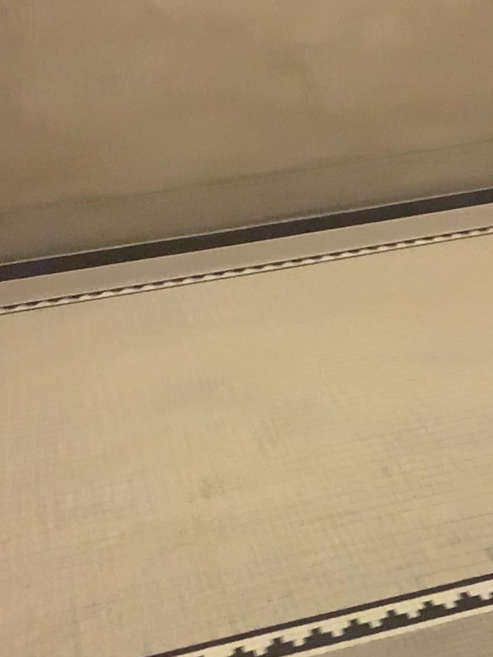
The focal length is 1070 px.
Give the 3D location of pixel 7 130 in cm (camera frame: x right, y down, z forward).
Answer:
(-97, -80, 457)

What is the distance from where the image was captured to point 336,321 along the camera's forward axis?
12.0ft

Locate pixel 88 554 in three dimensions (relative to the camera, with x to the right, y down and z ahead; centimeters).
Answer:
(-36, 52, 246)

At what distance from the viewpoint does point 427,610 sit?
83.0 inches

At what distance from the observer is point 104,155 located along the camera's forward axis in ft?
15.4

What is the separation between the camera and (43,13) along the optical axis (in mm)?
4450

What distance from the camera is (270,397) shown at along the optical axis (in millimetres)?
3139

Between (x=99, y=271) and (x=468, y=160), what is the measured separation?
5.88 ft

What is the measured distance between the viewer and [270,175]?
15.9ft

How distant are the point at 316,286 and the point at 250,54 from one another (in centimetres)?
120

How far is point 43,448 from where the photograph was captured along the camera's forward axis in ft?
9.83

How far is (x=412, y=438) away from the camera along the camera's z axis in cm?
279

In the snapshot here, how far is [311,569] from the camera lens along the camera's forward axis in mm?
2286

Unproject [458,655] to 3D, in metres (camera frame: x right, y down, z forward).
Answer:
(0.40, 0.62, 1.96)
